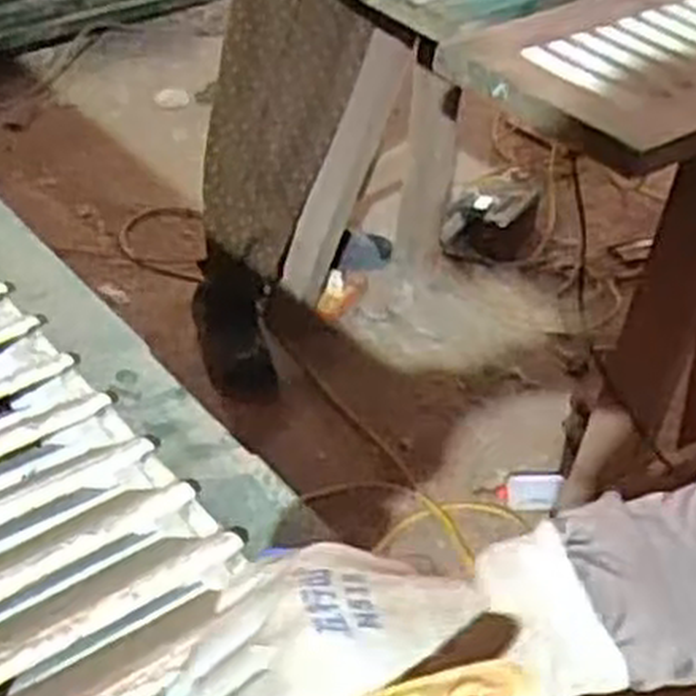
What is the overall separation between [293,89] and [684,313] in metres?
0.622

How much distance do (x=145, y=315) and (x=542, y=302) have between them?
74.5 centimetres

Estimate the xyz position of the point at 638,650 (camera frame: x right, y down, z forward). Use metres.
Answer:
(0.095, 0.102, 0.389)

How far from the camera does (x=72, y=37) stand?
2595 mm

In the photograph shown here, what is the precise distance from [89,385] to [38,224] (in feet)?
5.510

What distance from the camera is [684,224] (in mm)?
1394

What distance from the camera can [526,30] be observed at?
4.471 ft

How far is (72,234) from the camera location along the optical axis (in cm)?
216.4

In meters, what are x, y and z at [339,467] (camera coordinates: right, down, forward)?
(-0.019, 0.192, 1.762)

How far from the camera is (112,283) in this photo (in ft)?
6.691

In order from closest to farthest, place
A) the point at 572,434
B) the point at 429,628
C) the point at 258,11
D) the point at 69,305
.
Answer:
the point at 429,628 → the point at 69,305 → the point at 258,11 → the point at 572,434

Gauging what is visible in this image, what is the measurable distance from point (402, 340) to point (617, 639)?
64.04 inches

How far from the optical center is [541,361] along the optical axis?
6.633ft

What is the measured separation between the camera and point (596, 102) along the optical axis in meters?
1.218

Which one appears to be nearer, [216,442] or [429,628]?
[429,628]

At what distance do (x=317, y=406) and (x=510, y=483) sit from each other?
0.334 m

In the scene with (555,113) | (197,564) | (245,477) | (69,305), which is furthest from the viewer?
(555,113)

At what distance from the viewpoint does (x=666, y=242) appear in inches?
55.53

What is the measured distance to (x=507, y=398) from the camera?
6.413 feet

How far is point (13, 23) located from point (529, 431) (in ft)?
5.068

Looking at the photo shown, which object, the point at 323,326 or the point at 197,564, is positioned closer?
the point at 197,564

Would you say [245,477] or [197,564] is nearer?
[197,564]

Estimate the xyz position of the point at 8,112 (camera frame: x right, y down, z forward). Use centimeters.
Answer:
(-76.5, -53.6, 237.7)
